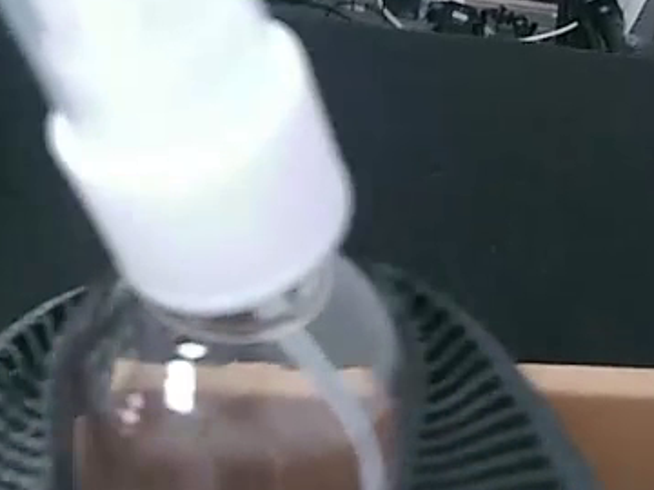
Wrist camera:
Of the spot at (453, 460) and the spot at (39, 135), which lies nearer to the camera?
=> the spot at (453, 460)
Need depth of the spot at (387, 420) from the camera.
=> 10.6 centimeters
Find the distance between the spot at (39, 135) and the spot at (186, 467).
=> 13.9 centimeters
What distance separates the spot at (186, 467) from the camera?
=> 9.9 centimeters
Is the spot at (168, 443) less than 20 centimeters away from where the picture was taken? (yes/no)
=> yes
Guess how far the spot at (115, 345) is from the lens.
=> 10.3 centimeters
How far away from the viewer does the spot at (88, 372) sit?
=> 10.4 centimeters
distance the spot at (453, 460) and the spot at (115, 345)
=> 4.3 centimeters
